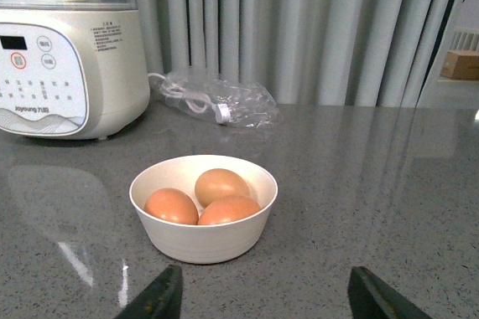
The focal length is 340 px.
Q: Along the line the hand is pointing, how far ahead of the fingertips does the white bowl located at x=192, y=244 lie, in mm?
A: about 110 mm
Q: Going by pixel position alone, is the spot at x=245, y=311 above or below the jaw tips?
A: below
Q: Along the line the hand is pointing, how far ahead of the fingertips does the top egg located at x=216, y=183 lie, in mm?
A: about 179 mm
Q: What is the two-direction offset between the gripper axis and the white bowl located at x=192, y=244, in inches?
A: left 1.4 in, down 2.9 in
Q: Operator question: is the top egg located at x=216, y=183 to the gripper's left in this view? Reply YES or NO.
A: YES
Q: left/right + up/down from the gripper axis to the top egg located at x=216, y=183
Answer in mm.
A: left 23 mm, down 62 mm
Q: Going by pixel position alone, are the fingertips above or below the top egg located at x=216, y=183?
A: below
